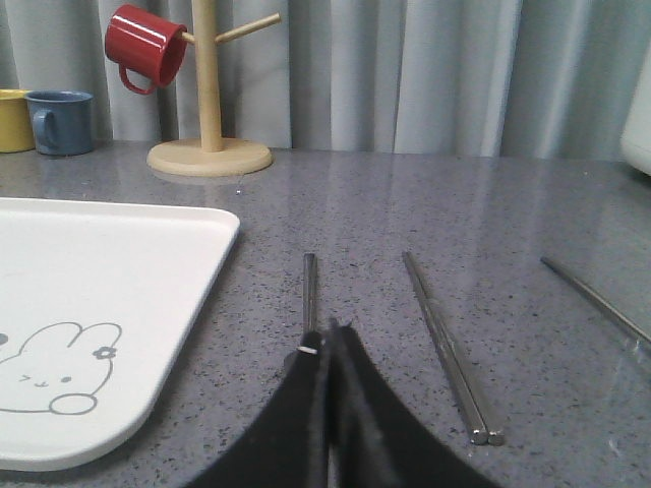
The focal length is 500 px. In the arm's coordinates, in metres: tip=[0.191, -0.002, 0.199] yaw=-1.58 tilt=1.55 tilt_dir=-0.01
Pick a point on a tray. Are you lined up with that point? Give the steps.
Tray: at (105, 282)
Spot straight below the gripper: below the picture
Offset right in the picture ≈ -0.151 m
Offset up in the picture ≈ 0.201 m
Picture right, in the arm's axes = (cos(yaw), sin(yaw)) = (cos(-1.58), sin(-1.58)) = (-0.009, -1.000)
Picture up, in the arm's axes = (-sin(yaw), cos(yaw)) = (1.000, -0.009)
Move = offset right × picture right + offset up × picture up = -0.151 × (-0.009, -1.000) + 0.201 × (1.000, -0.009) = (0.202, 0.149) m
New position = tip + move = (0.191, -0.002) + (0.202, 0.149) = (0.393, 0.147) m
Distance to move = √(0.202² + 0.149²) = 0.251 m
Lined up (within 0.02 m)? 0.251 ≥ 0.02, so no
